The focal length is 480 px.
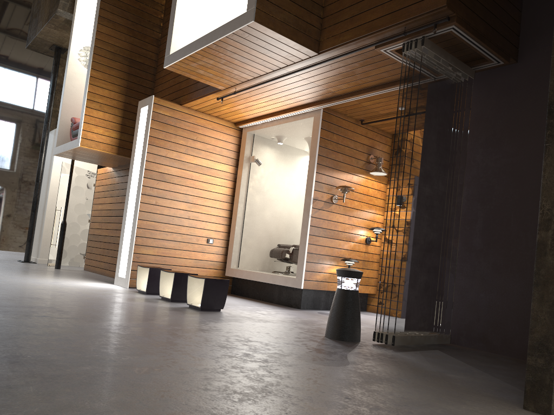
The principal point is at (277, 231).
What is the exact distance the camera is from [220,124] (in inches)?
333

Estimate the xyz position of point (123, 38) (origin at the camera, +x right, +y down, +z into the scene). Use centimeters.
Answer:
(-273, -342, 849)

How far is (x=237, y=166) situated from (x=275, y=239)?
154 cm

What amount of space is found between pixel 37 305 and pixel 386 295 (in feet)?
10.9

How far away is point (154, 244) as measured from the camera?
303 inches

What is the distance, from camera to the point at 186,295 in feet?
19.2

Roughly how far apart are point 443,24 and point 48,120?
31.7ft

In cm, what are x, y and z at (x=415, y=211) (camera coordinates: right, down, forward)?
(133, -20, 459)

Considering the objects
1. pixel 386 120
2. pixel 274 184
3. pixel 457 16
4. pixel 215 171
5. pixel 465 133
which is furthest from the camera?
pixel 274 184

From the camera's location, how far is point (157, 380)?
2.48 metres

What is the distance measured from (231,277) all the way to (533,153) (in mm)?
5374

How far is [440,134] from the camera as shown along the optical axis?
190 inches

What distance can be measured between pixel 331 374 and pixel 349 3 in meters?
3.97

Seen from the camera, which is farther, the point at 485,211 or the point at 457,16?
the point at 485,211

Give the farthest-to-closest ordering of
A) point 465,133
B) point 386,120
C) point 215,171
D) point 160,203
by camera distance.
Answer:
point 215,171, point 160,203, point 386,120, point 465,133

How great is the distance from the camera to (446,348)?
4.87 m

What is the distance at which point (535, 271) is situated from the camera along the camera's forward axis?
2.79 m

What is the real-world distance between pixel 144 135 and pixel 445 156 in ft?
15.8

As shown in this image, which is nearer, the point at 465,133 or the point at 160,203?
the point at 465,133

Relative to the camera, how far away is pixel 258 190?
8.79 m

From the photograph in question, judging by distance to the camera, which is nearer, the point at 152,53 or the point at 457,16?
the point at 457,16

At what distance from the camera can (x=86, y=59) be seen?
8.81m

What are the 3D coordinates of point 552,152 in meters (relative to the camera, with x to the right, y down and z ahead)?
(1.61, -0.46, 2.80)
